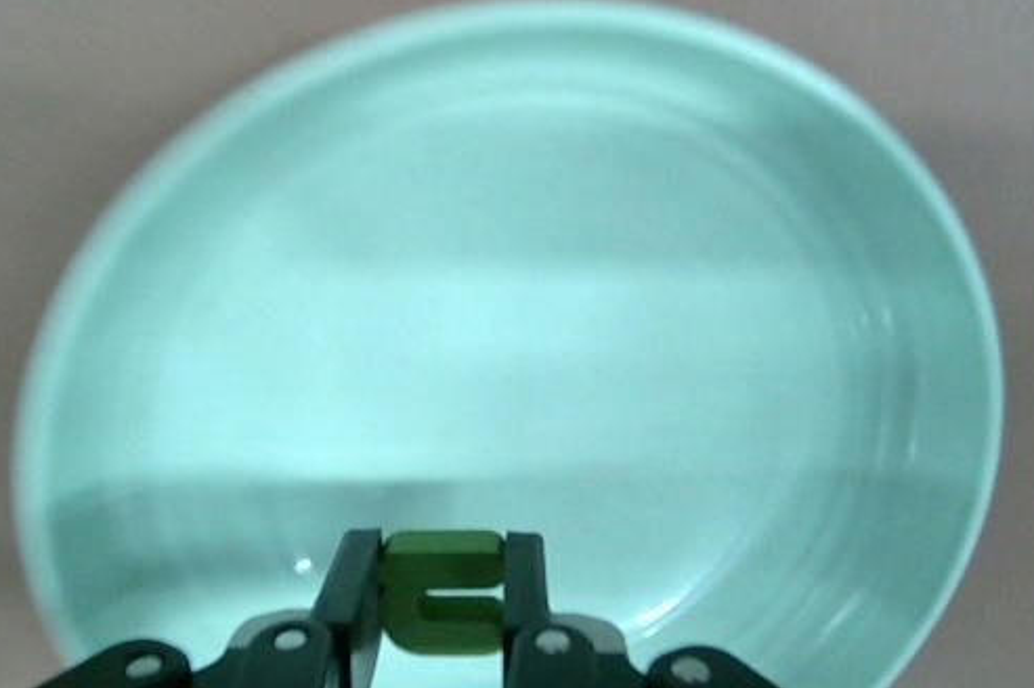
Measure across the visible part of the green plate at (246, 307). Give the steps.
Actual span ≈ 20.1 cm
Edges: (49, 308), (1004, 386)
Apparent span = √((1004 − 49)² + (386 − 308)²) = 958 px
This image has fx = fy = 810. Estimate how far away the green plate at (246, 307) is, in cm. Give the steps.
Distance = focal length × actual span ÷ apparent span = 810 × 20.1 ÷ 958 = 17.0 cm
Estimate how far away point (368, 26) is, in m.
0.158
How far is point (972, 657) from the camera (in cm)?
22.9
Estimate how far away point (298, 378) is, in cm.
17.2
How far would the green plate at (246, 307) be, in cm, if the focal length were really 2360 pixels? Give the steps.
Distance = focal length × actual span ÷ apparent span = 2360 × 20.1 ÷ 958 = 49.5 cm
